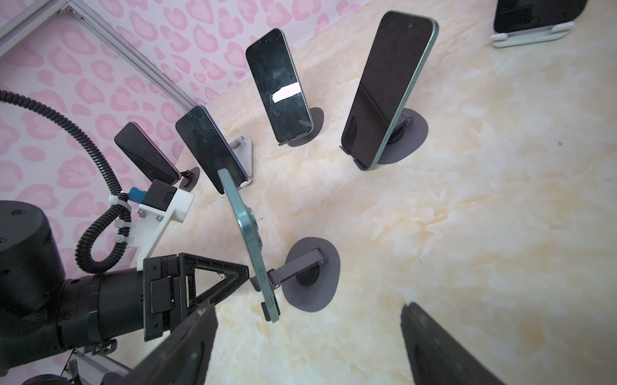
Imagine someone sliding the white stand at (547, 34) over to the dark grey phone stand at (307, 276). Right or left, in the image? Left
With the dark grey phone stand at (307, 276) as the fixed target, is the white stand at (547, 34) moved down or up in the image? Down
Moving forward 0.4 m, would the gripper's fingertips go farther than the white stand at (547, 34)? True or false? True
